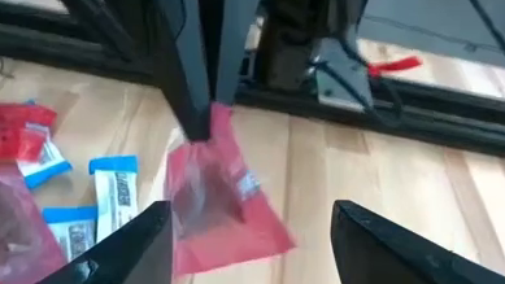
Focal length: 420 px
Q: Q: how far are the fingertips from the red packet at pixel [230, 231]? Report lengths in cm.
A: 3.3cm, roughly.
